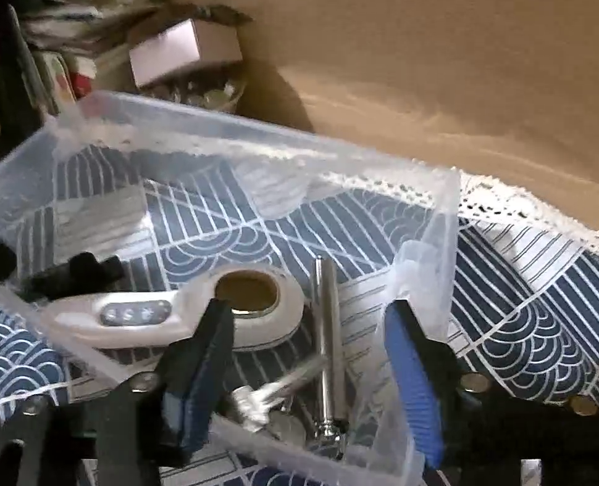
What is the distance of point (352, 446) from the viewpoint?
0.549 feet

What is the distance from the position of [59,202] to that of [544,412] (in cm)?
31.6

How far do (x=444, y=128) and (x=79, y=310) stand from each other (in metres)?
0.30

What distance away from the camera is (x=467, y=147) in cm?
30.1

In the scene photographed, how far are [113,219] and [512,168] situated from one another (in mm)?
331

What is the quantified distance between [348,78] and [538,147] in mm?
176

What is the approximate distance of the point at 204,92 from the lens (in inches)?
11.34

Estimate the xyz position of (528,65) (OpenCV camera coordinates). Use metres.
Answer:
(0.176, -0.134, 0.229)

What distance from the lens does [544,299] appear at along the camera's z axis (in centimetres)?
22.4

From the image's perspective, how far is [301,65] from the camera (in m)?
0.31

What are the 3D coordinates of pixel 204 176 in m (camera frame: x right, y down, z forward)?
(-0.075, -0.051, 0.289)

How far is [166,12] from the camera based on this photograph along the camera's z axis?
0.829 feet

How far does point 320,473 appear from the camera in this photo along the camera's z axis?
0.10 m

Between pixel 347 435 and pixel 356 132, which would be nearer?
pixel 347 435

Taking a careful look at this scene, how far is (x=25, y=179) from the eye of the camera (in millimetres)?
201

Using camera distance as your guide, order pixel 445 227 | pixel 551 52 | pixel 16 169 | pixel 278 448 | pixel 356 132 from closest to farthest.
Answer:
pixel 278 448, pixel 445 227, pixel 16 169, pixel 551 52, pixel 356 132

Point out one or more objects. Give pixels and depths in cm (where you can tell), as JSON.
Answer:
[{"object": "blue-and-white patterned cloth", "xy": [532, 302], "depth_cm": 22.2}, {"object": "clear plastic box", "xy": [440, 240]}, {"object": "long metal bolt", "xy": [330, 345], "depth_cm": 19.3}]

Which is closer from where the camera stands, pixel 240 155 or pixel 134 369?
pixel 134 369
